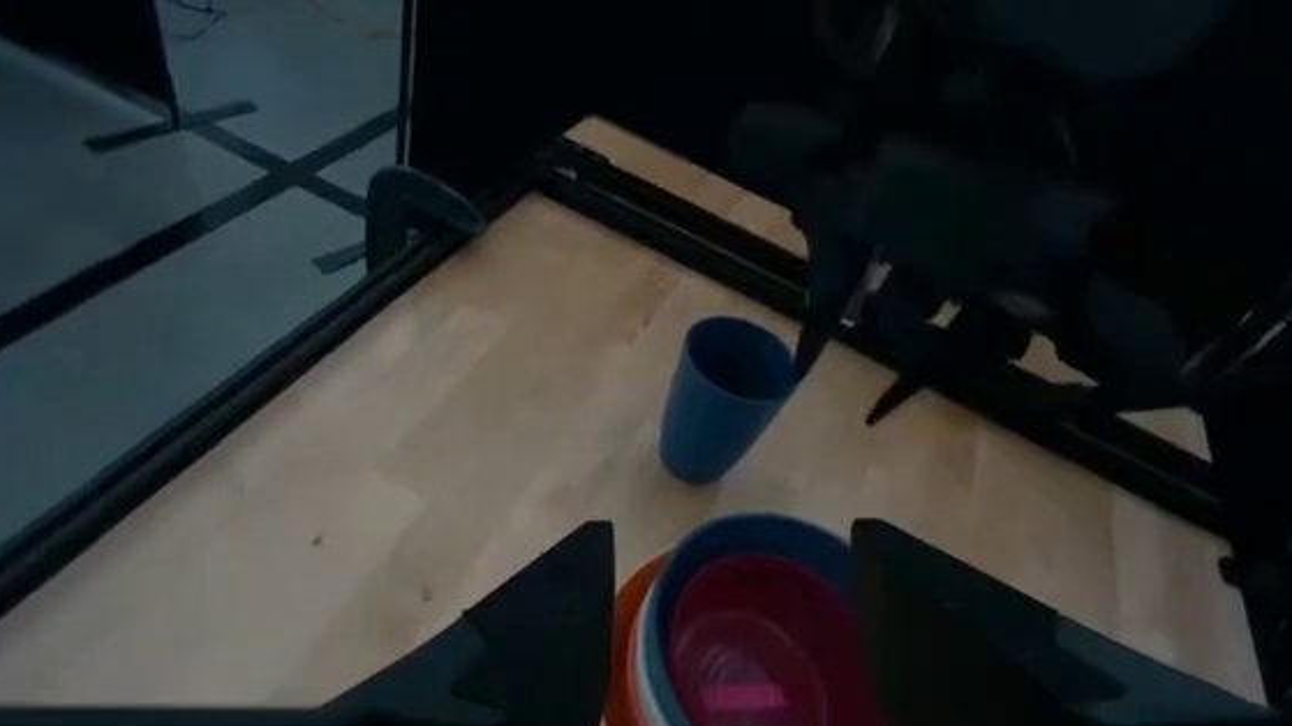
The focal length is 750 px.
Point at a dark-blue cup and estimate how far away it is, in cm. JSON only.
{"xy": [750, 361], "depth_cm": 52.7}
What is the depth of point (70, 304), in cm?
148.5
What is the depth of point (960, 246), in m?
0.254
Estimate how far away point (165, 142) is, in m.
1.905
